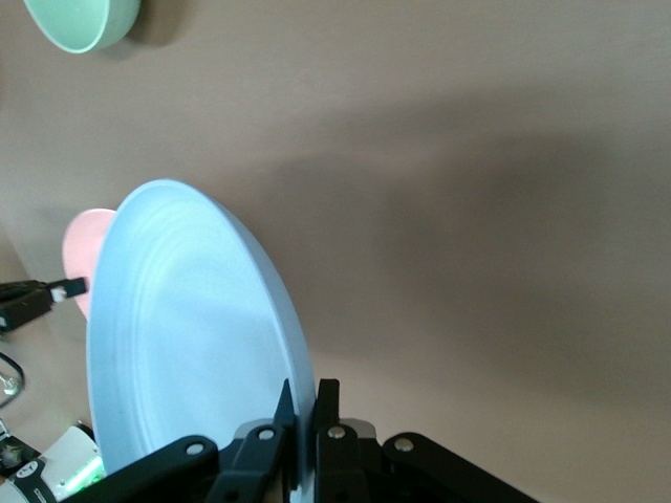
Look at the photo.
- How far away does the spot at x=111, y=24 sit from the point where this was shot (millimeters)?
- 363 millimeters
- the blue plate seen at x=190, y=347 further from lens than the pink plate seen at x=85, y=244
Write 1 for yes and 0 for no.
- 0
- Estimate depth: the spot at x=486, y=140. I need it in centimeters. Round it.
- 28 centimeters
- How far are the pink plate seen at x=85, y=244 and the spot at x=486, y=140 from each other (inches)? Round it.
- 21 inches
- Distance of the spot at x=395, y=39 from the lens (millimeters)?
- 276 millimeters
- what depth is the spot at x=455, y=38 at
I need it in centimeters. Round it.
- 26 centimeters
